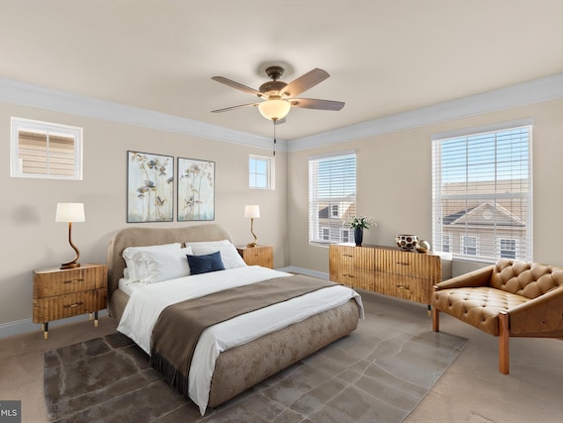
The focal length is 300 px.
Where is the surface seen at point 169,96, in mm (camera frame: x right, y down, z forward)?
(-1403, -1436, 3655)

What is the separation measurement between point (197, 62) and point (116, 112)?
5.94 feet

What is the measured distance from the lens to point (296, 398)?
7.35 ft

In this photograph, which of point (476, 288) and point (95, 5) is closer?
point (95, 5)

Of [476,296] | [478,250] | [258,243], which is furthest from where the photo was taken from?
[258,243]

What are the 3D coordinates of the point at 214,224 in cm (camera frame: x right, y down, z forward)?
(-115, 22, 498)

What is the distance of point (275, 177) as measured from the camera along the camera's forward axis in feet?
20.1

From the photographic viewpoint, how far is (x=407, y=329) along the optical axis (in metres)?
3.54

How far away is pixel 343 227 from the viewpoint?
5511 mm

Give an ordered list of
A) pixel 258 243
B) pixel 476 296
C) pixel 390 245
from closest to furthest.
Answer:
pixel 476 296, pixel 390 245, pixel 258 243

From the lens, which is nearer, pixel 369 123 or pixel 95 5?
pixel 95 5

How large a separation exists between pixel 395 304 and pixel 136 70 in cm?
446

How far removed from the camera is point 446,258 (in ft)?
13.3

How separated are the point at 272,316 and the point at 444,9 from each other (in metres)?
2.66

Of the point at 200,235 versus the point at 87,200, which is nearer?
the point at 87,200

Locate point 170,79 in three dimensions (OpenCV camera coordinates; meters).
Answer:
(-1.21, -1.43, 3.18)

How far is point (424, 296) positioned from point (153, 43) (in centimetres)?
416

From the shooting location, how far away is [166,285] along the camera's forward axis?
313 cm

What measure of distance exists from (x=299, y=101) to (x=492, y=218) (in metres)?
2.92

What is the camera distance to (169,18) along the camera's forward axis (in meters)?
2.16

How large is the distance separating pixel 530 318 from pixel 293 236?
4113 millimetres

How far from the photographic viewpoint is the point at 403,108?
4.31 metres

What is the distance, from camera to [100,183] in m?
3.83
